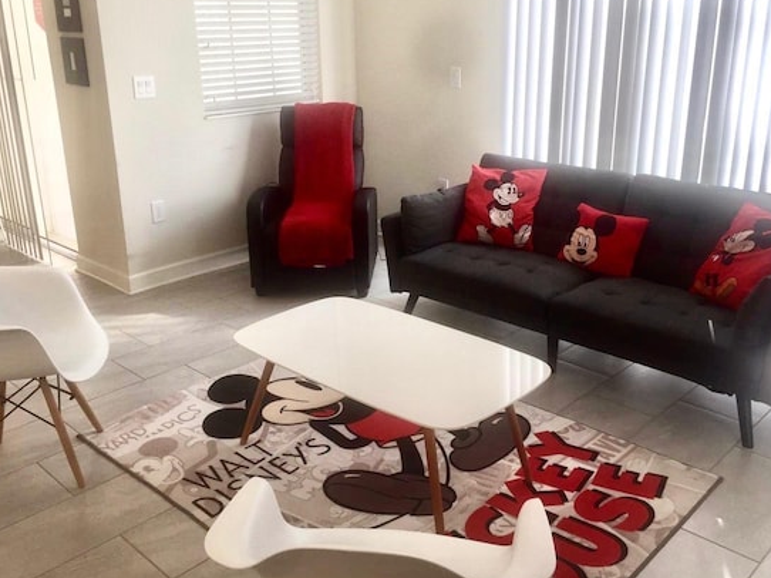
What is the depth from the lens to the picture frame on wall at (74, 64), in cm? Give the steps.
Edge pixels: (71, 36), (78, 85)
Real size across the view ≈ 26.7 cm
Size in pixels = √((78 - 71)² + (85 - 36)²) = 49 px
Focal length ≈ 760 px
Distance = focal length · real size / size in pixels = 760 · 26.7 / 49 = 414.1 cm
